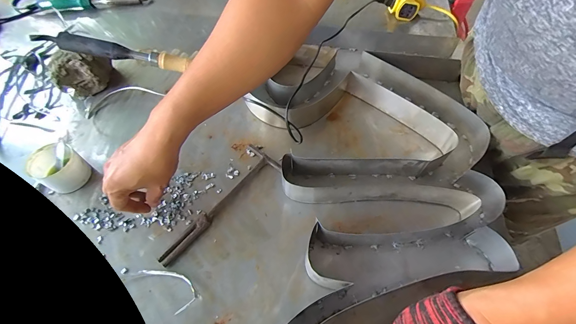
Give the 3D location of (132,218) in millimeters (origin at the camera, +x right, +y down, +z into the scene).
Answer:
(-238, 86, 437)

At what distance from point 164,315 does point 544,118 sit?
1.874 ft

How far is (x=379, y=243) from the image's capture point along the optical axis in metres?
0.405

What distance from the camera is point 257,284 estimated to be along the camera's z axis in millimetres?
384

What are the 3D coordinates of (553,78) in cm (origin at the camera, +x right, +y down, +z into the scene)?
(26.4, -8.3, 28.4)

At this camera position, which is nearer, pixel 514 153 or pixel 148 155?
pixel 148 155

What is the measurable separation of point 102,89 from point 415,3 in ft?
2.386

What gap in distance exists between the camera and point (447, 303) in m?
0.279

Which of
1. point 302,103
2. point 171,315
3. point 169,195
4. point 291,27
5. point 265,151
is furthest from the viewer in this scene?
point 302,103

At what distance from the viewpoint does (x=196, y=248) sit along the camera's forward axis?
413 millimetres

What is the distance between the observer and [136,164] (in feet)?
1.146

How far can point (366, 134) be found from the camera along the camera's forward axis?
516 mm

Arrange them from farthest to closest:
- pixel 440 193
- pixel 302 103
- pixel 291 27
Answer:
pixel 302 103 → pixel 440 193 → pixel 291 27

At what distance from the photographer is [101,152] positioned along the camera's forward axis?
20.09 inches

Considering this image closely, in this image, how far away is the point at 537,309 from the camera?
242 mm

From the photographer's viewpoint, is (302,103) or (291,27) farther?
(302,103)

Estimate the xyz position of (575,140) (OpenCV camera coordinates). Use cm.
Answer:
(36.5, -2.8, 36.3)

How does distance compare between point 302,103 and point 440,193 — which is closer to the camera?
point 440,193

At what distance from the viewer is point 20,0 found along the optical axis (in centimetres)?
77.1

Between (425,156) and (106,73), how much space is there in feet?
2.136

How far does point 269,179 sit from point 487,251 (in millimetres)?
321

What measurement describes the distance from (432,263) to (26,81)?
2.822ft

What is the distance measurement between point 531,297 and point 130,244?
18.64 inches
